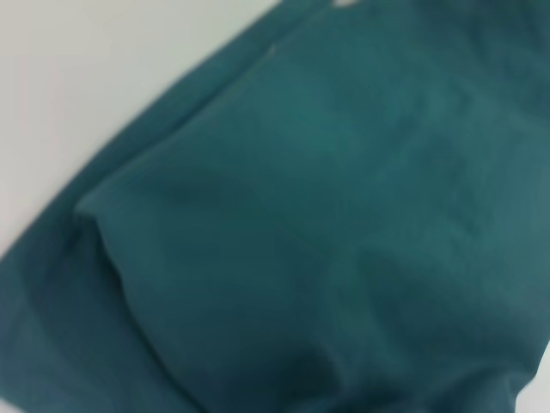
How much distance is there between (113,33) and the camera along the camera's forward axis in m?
0.322

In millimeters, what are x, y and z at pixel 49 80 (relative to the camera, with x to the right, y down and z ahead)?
(-121, -71, 290)

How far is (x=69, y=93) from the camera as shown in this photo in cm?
28.9

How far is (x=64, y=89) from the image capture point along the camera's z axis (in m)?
0.290

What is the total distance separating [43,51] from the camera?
300mm

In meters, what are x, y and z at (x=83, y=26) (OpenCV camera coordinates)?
(-0.112, -0.111, 0.319)

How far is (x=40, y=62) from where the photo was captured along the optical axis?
29.6 cm

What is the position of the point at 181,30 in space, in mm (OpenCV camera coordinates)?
(-56, -115, 337)

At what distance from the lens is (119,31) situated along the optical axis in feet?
1.063

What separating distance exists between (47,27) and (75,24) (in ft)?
0.052

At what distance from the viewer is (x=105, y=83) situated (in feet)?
0.982

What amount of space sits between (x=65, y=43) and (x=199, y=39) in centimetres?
8.0

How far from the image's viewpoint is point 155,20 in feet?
1.106

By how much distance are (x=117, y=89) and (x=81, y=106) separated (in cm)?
2.4

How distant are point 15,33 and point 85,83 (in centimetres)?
5.2

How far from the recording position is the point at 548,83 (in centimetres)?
36.0
